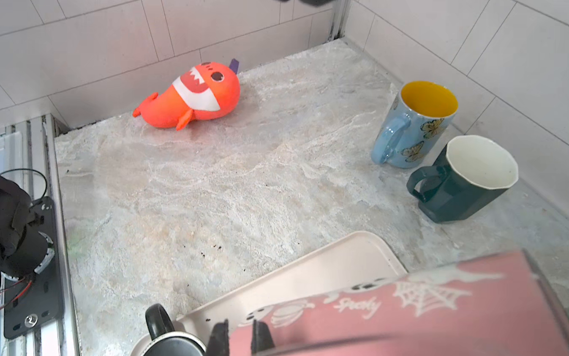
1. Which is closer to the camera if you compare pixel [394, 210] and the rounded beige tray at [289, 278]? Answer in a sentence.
Of pixel [394, 210] and the rounded beige tray at [289, 278], nearest the camera position is the rounded beige tray at [289, 278].
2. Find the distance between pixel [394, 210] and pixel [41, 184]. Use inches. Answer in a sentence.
The segment joining pixel [394, 210] and pixel [41, 184] has a length of 24.0 in.
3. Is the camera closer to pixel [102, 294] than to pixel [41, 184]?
yep
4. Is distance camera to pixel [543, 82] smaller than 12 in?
nope
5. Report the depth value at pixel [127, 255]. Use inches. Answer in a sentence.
The camera is separated from pixel [127, 255] by 15.8 in.
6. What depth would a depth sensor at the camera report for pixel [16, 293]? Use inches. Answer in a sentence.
Looking through the camera, pixel [16, 293] is about 13.4 in away.
